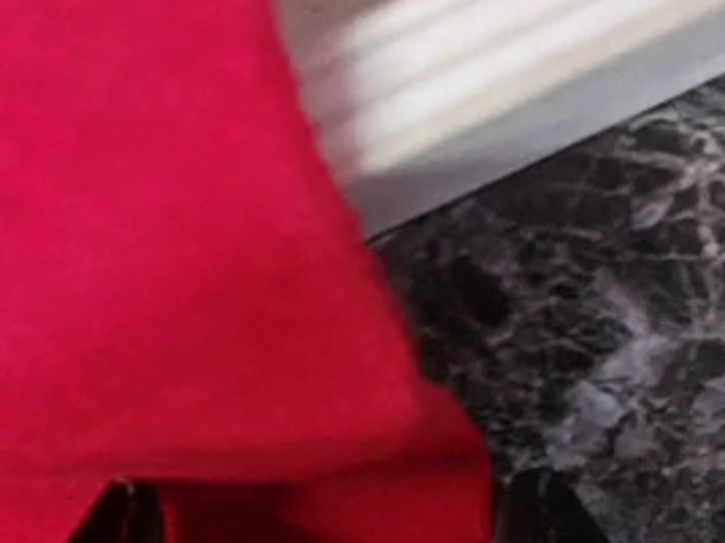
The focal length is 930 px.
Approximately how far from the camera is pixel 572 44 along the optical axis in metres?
0.037

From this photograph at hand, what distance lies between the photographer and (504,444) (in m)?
0.094

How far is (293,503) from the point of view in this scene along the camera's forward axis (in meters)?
0.082

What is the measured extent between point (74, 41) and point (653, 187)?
0.065 metres

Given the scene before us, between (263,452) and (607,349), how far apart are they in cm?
4.9

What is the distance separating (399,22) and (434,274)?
57 mm

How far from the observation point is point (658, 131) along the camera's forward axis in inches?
3.45

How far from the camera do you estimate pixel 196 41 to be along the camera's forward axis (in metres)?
0.037

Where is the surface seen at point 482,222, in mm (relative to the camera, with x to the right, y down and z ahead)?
(12, -5, 93)

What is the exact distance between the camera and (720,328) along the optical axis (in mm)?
88

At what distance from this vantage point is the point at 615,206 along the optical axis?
3.52 inches

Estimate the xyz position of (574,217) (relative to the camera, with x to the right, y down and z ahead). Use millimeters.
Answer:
(21, -5, 90)

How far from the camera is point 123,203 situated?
40 mm

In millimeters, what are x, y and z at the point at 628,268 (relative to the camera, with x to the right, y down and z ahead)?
(26, 0, 90)

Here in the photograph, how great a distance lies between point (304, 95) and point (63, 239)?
13mm

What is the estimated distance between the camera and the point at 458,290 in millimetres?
94
